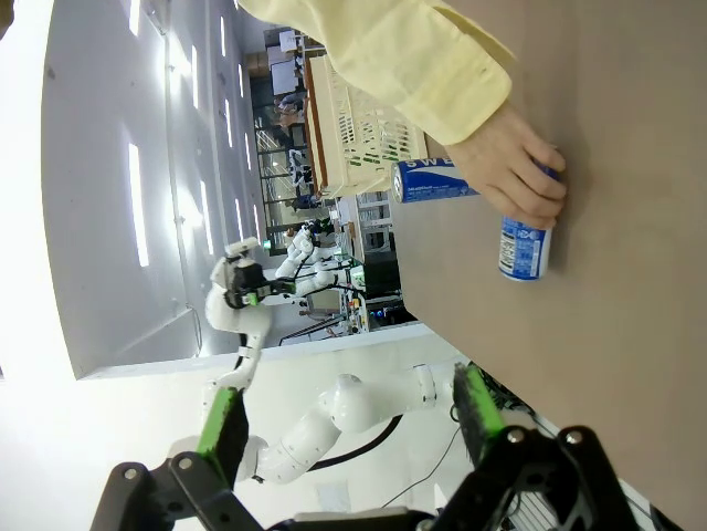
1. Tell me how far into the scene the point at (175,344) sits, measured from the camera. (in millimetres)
about 3424 millimetres
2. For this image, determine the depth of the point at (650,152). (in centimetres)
about 22.4 centimetres
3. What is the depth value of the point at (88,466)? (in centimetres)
about 189.4 centimetres
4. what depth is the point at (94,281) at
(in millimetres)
about 2222 millimetres
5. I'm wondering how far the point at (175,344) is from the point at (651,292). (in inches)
about 148.3 inches
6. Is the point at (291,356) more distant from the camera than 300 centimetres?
no
